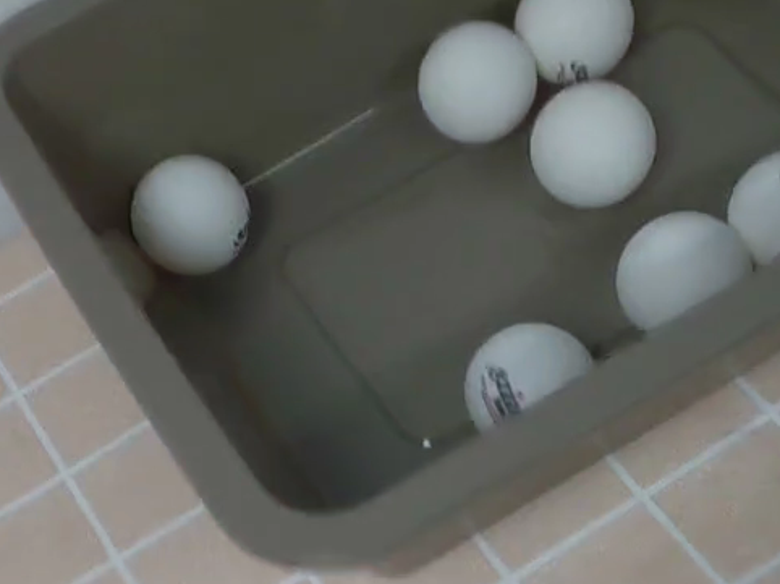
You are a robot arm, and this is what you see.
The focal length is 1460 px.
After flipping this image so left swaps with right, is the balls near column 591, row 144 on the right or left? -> left
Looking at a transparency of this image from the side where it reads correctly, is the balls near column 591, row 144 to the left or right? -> right
